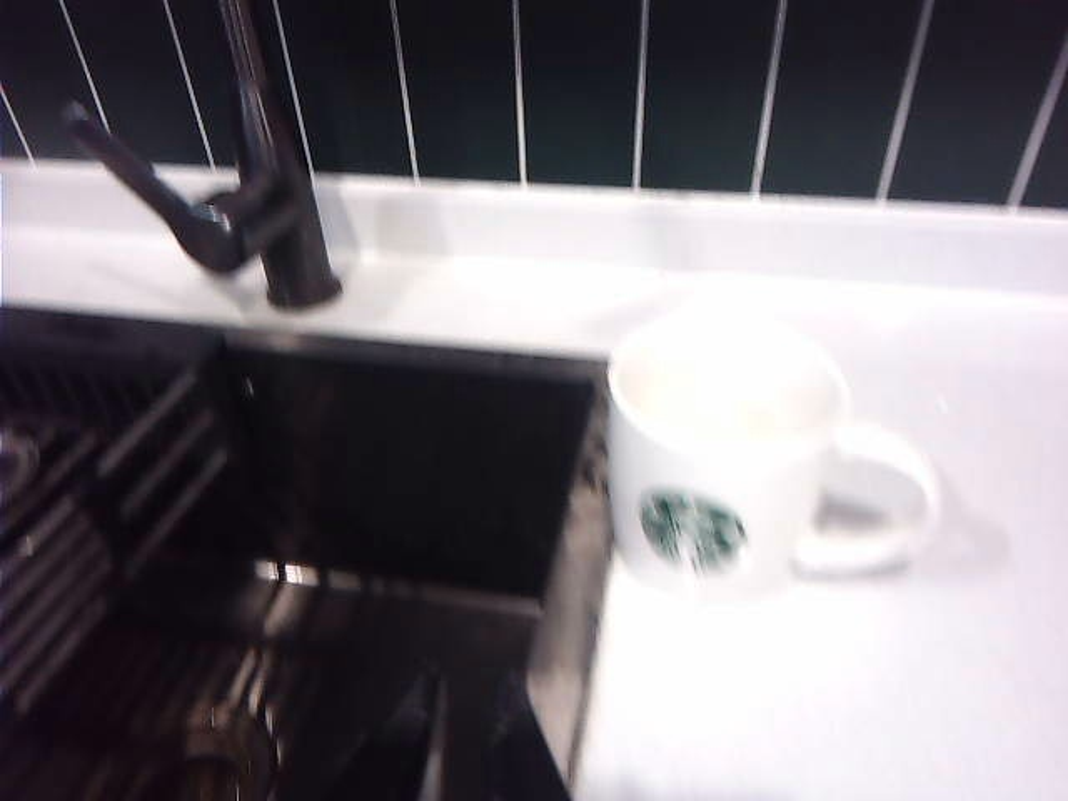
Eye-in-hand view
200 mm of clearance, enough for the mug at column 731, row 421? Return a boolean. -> true
